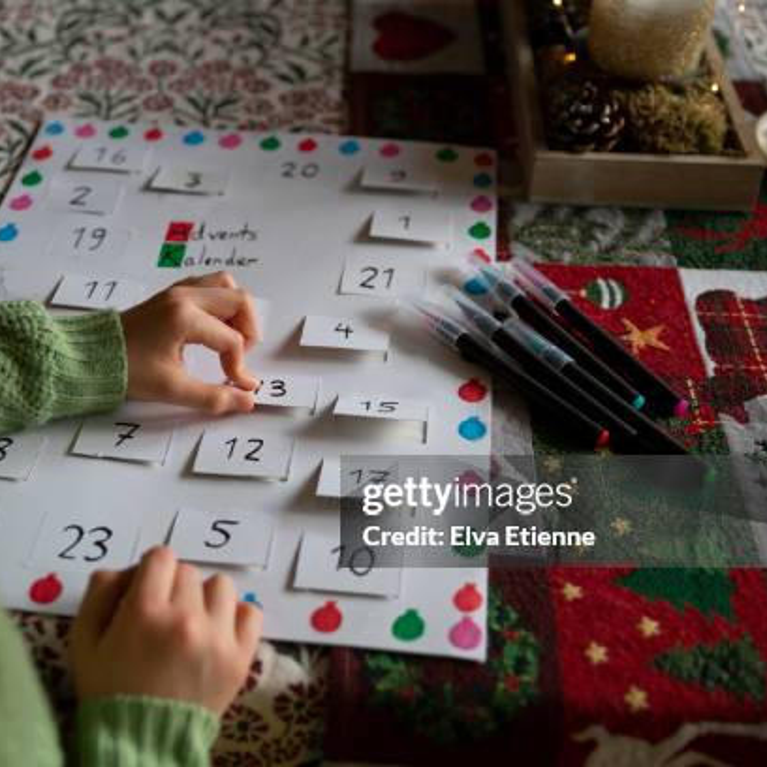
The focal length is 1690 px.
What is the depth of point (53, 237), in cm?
100.8
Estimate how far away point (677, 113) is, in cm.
100.8
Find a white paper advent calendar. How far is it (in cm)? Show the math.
Pixel: (307, 369)
Endpoints: (19, 606), (437, 149)
Size in the image = √((437 - 19)² + (606 - 149)²) = 619 px
True size ≈ 33.2 cm
Depth = focal length × true size / size in the image = 1690 × 33.2 / 619 = 90.6 cm
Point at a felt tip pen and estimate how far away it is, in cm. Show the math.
Pixel: (508, 373)
Endpoints: (408, 301), (608, 444)
Size in the image = √((608 - 408)² + (444 - 301)²) = 246 px
True size ≈ 13.0 cm
Depth = focal length × true size / size in the image = 1690 × 13.0 / 246 = 89.3 cm
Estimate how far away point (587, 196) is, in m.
1.018
